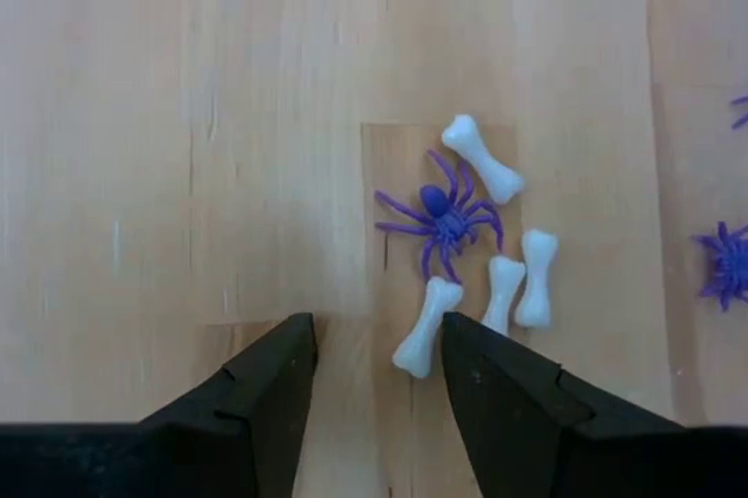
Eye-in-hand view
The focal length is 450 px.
Report fingertip-to-purple spider at pixel [450, 223] range. Reply in plain English. Answer: I'd put it at 3.3cm.
